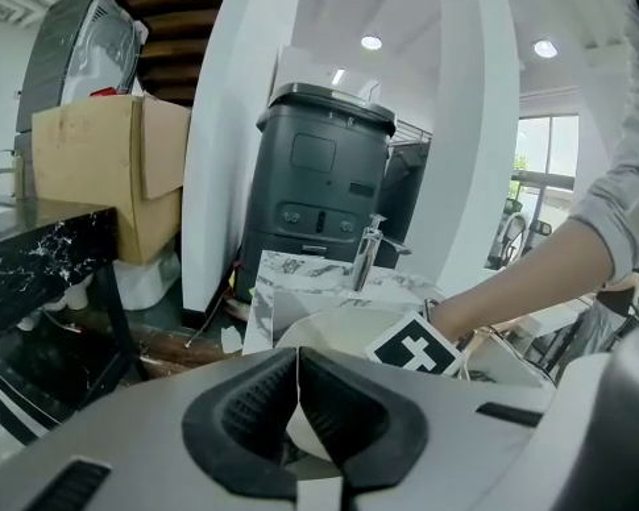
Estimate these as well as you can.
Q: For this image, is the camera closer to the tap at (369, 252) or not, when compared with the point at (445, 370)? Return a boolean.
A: False
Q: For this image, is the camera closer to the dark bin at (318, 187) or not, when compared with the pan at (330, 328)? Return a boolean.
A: False
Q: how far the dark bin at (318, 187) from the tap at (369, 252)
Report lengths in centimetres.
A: 42.0cm
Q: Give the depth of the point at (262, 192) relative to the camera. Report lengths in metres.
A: 0.754m
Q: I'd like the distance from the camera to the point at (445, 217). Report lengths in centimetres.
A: 63.0cm
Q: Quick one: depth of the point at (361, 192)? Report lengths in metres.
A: 0.813m
